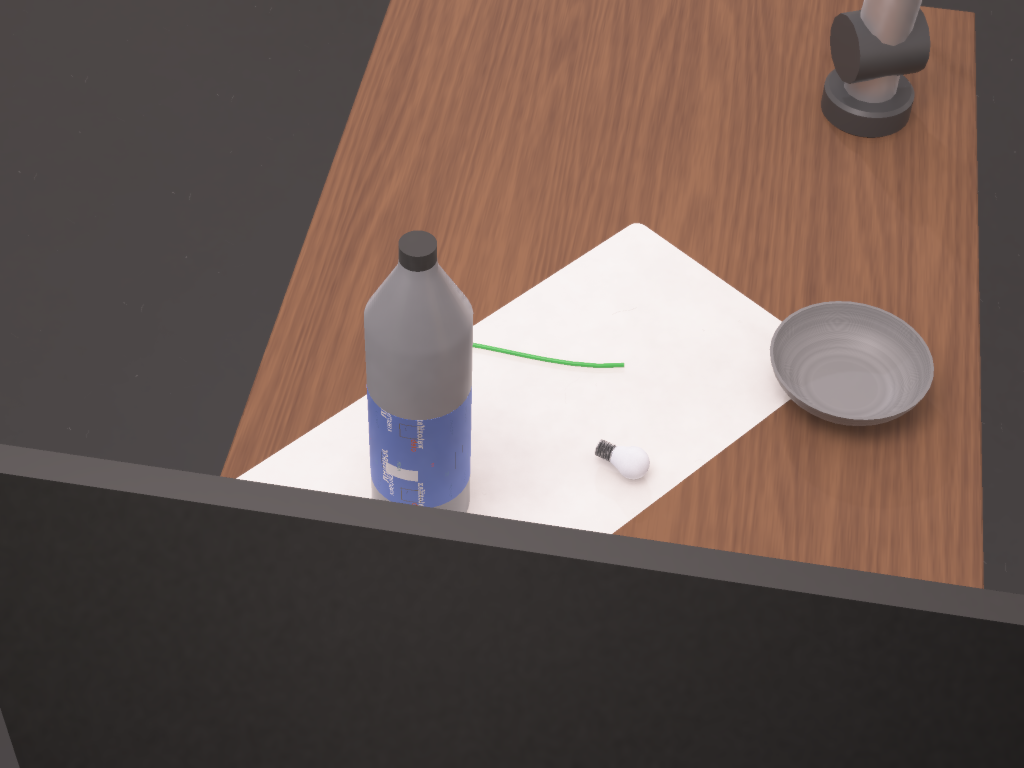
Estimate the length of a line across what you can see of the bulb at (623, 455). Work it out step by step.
Real size ~ 5.2 cm
Edges: (602, 439), (646, 472)
Size in the image = sqrt((646 - 602)**2 + (472 - 439)**2) = 55 px
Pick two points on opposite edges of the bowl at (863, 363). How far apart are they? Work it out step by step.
Real size ~ 15.1 cm
Edges: (771, 363), (932, 363)
Size in the image = 932 - 771 = 161 px
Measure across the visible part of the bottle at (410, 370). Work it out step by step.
Real size ~ 8.5 cm
Edges: (366, 370), (471, 370)
Size in the image = 471 - 366 = 105 px
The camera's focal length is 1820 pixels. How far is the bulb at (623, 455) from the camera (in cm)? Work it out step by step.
Distance from the camera = focal length * real size / size in the image = 1820 * 5.2 / 55 = 172.1 cm
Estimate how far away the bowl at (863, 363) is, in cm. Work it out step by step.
Distance from the camera = focal length * real size / size in the image = 1820 * 15.1 / 161 = 170.7 cm
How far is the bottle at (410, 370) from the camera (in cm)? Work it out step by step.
Distance from the camera = focal length * real size / size in the image = 1820 * 8.5 / 105 = 147.3 cm
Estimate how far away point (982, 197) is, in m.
2.878
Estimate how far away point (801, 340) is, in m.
1.758
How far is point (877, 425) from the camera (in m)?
1.708
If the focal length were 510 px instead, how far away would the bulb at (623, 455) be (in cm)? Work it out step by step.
Distance from the camera = focal length * real size / size in the image = 510 * 5.2 / 55 = 48.2 cm
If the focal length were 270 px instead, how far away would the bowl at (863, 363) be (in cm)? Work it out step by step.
Distance from the camera = focal length * real size / size in the image = 270 * 15.1 / 161 = 25.3 cm
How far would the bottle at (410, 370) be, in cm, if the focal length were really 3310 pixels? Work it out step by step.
Distance from the camera = focal length * real size / size in the image = 3310 * 8.5 / 105 = 268.0 cm
